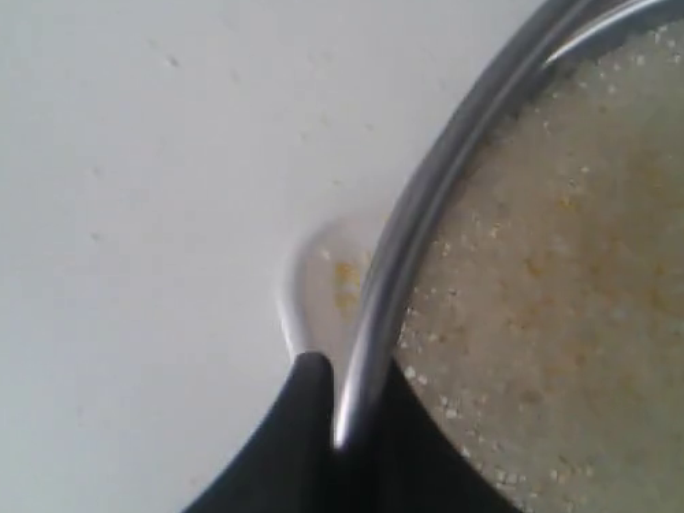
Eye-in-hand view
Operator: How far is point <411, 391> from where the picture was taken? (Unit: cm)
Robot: 10.2 cm.
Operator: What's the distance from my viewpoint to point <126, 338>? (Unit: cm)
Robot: 24.2 cm.
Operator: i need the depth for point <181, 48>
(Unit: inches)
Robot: 10.2 in.
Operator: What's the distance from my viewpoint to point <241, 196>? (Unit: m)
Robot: 0.250 m.
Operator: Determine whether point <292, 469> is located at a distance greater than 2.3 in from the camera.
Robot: Yes.
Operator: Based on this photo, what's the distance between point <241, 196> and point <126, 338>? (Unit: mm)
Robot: 65 mm.
